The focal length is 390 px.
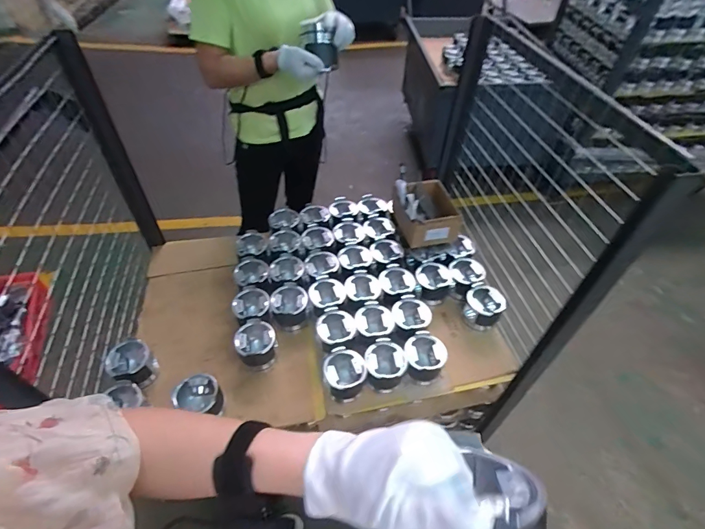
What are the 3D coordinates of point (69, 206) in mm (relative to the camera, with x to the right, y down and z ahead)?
(-599, -122, 811)

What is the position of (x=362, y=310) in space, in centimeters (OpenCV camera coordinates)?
(2.6, 12.0, 102.0)

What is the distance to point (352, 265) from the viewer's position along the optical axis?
1123 mm

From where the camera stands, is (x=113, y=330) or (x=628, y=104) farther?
(x=628, y=104)

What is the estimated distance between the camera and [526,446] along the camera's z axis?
1.469m

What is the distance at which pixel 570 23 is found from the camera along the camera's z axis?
2.214 meters

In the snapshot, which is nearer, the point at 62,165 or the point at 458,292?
the point at 62,165

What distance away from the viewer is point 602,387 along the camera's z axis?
161.2cm

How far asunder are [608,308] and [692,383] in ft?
1.355

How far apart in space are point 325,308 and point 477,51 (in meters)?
0.780

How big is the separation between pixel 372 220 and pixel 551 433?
108.0 cm

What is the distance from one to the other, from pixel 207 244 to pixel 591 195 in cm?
204.8

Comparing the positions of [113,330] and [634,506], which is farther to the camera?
[634,506]

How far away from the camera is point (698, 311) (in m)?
1.845

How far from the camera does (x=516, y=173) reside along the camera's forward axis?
242.0 cm

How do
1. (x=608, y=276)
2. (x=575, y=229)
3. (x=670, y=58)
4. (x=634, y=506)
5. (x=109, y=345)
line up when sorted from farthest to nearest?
(x=575, y=229), (x=670, y=58), (x=634, y=506), (x=109, y=345), (x=608, y=276)

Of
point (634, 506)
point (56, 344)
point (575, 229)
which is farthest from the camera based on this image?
point (575, 229)

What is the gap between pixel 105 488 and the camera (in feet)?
0.887

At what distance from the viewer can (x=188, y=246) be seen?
4.233 ft

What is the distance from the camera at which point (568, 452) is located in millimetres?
1450

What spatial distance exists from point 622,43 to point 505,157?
0.714m

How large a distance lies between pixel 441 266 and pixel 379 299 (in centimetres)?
21.9

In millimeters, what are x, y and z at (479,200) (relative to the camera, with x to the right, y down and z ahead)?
(716, -361, 2218)
